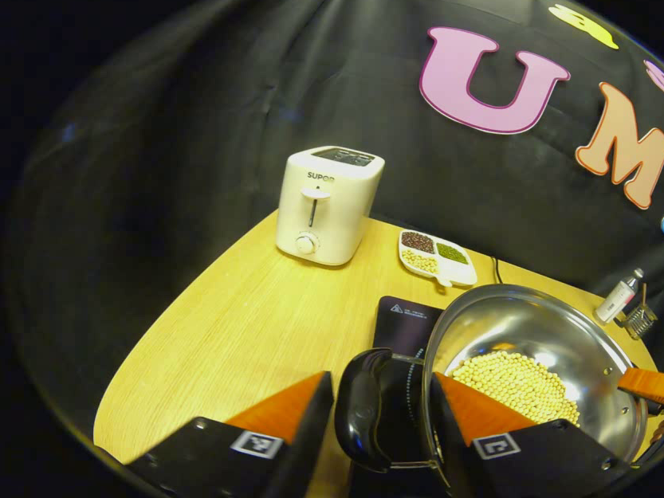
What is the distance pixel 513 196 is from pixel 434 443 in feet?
1.785

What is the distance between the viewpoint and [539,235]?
45.2 centimetres

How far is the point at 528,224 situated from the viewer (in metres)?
0.449

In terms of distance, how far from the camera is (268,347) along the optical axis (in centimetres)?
22.1

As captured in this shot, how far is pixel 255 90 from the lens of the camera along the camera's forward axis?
410 millimetres

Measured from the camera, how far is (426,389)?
107 mm

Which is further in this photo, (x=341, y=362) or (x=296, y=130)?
(x=296, y=130)

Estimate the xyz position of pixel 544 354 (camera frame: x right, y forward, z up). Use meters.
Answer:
(0.219, 0.177, -0.127)

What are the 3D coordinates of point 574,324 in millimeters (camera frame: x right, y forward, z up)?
(250, 165, -88)

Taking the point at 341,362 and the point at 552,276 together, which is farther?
the point at 552,276

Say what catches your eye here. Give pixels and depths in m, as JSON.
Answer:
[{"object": "beans", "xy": [515, 384], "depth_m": 0.156}, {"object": "divided snack dish", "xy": [438, 257], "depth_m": 0.442}, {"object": "wooden table", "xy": [246, 327], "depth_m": 0.235}, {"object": "dark induction cooktop", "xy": [406, 325], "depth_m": 0.228}, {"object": "pot", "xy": [556, 350], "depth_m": 0.171}]

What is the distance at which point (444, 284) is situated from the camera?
368mm

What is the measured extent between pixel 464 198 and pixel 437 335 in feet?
1.442

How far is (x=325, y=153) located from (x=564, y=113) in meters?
0.487

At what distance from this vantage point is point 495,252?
1.716 feet

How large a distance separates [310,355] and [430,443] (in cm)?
16.0

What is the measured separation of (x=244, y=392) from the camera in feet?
0.563

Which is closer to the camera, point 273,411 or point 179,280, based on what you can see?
point 273,411
